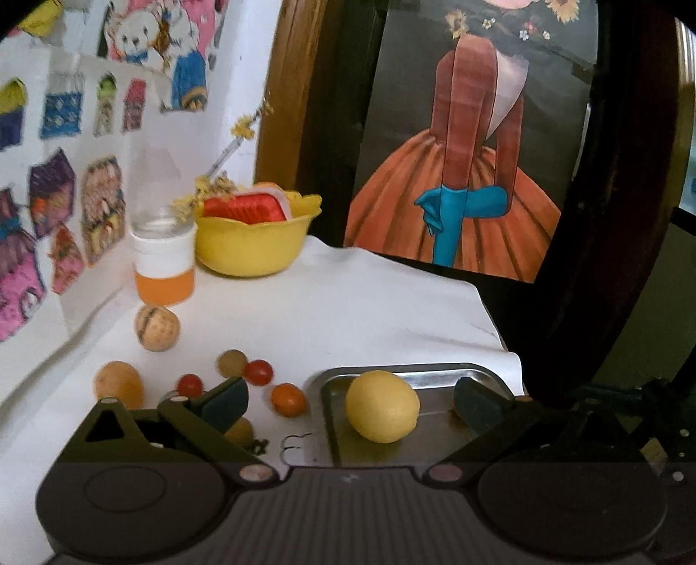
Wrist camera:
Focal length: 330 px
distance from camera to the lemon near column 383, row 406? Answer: 228 mm
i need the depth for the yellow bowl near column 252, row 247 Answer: 391 mm
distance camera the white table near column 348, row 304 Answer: 433 mm
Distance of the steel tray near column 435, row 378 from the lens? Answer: 318 mm
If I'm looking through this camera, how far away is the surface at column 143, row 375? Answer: 253 mm
